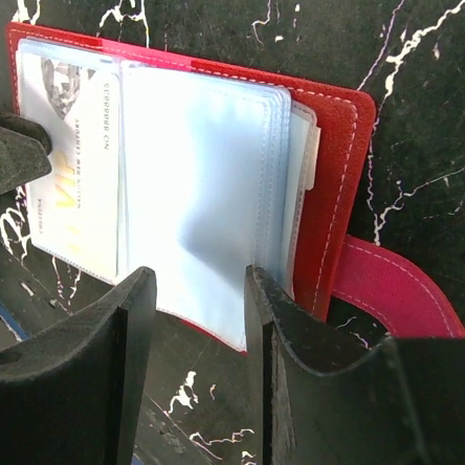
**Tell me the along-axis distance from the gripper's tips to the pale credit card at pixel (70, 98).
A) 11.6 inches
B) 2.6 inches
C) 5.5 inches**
B

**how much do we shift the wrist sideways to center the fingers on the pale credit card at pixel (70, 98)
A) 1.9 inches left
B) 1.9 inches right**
A

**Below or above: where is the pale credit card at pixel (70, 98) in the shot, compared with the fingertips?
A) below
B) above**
B

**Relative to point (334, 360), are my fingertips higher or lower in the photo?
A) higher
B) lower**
A

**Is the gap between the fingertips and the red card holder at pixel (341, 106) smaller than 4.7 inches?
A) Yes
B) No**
A

